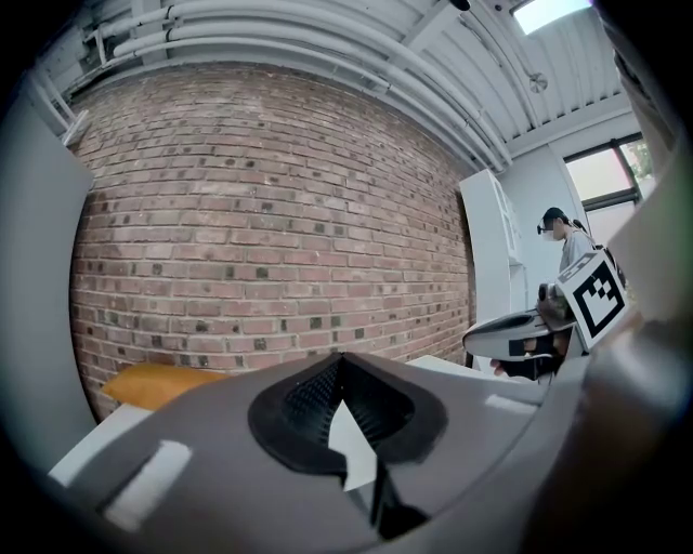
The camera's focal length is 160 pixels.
Looking at this photo, what's the depth of the spot at pixel (257, 303)? Measure in inches.
=> 19.4
Need to know if the spot at pixel (484, 202) is further from the camera than the spot at pixel (209, 329).
=> yes
What's the 3D distance the spot at pixel (484, 202) to the spot at pixel (484, 197)? Measure in inches.
=> 1.7
How big is the depth gap between the spot at pixel (484, 197) and the spot at pixel (393, 210)? Measure in inches.
=> 5.0
